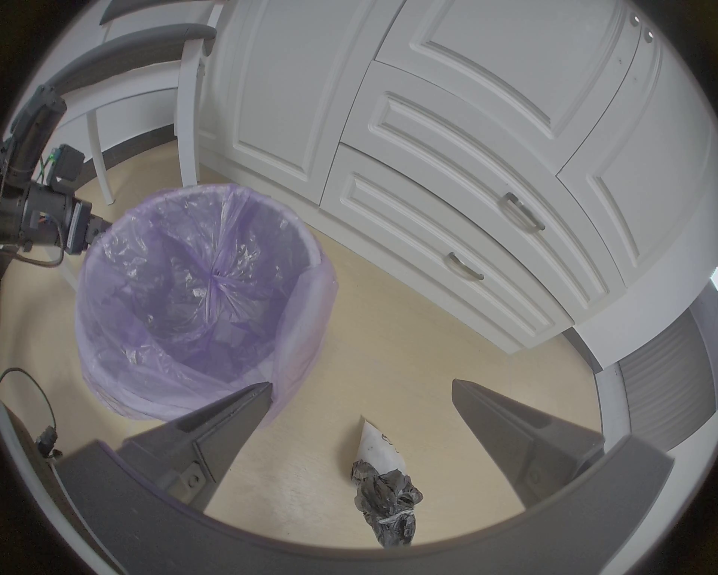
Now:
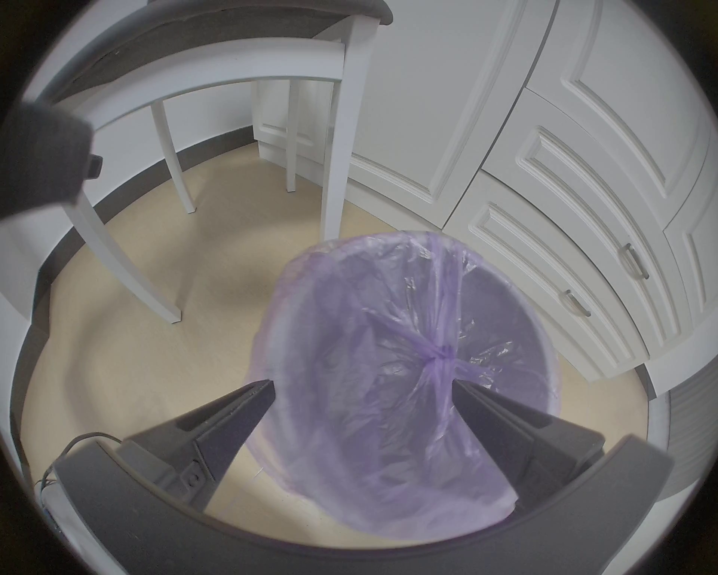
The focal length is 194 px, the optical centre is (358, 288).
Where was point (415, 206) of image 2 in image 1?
[294, 186]
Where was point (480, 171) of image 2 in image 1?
[340, 144]
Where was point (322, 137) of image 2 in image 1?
[222, 130]
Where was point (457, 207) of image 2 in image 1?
[328, 182]
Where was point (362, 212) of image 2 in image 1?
hidden
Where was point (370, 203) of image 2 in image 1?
[262, 187]
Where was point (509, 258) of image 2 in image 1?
[382, 225]
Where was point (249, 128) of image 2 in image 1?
[175, 125]
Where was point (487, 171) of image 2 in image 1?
[345, 143]
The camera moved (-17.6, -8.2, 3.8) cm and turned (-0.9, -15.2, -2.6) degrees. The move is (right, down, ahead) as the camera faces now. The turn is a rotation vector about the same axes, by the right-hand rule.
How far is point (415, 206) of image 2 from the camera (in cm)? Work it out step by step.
Match in image 1: (294, 186)
Lens distortion: too large to triangulate
Depth by eye ~ 46.3 cm
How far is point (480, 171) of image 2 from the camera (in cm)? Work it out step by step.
Match in image 1: (340, 144)
Lens distortion: too large to triangulate
Depth by eye ~ 31.5 cm
